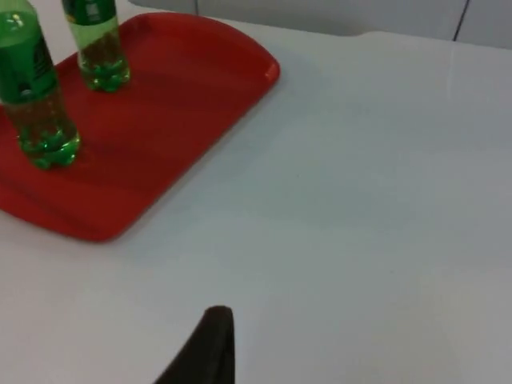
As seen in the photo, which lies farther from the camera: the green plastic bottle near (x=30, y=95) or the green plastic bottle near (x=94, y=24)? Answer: green plastic bottle near (x=94, y=24)
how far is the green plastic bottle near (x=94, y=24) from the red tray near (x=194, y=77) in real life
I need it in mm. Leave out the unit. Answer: 142
